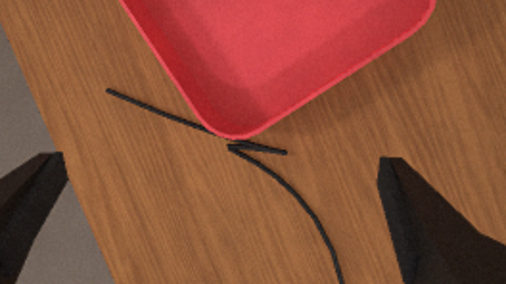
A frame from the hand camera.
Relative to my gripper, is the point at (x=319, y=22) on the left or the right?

right

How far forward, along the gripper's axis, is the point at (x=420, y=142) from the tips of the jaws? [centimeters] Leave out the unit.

24.5

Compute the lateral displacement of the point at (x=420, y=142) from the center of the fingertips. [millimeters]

122 to the right

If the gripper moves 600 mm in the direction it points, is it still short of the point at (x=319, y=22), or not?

No.

